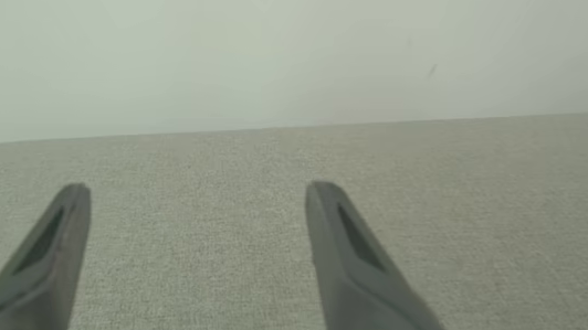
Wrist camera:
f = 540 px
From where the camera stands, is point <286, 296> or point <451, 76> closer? Point <286, 296>.
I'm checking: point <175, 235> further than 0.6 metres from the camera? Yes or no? No.
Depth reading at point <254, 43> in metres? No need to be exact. 0.65 metres.
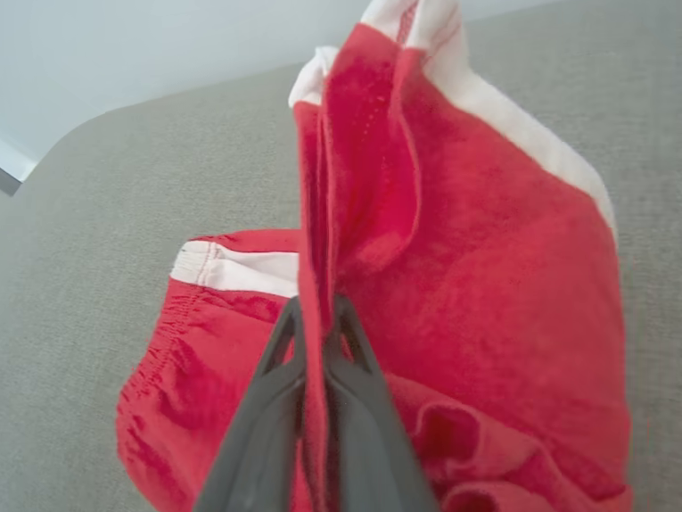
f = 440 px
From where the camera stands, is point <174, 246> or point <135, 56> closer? Point <174, 246>.
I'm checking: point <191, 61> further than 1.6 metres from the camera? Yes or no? No.
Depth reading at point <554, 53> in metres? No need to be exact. 0.28 metres.
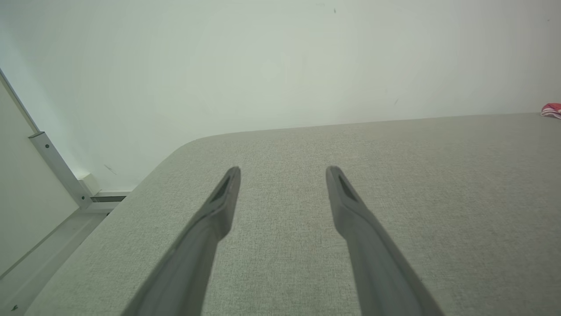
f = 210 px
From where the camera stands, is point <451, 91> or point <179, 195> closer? Point <179, 195>.
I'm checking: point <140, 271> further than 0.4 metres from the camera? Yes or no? No.
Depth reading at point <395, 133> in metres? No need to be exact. 0.42 metres.
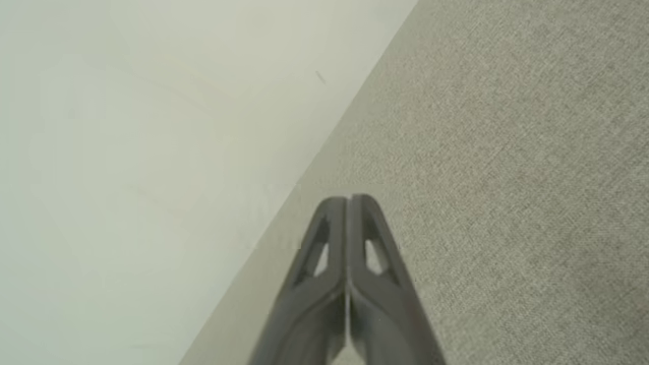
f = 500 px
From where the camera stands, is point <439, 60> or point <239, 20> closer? Point <439, 60>.
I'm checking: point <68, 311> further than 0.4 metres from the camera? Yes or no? Yes.
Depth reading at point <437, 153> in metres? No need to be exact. 0.30 metres.
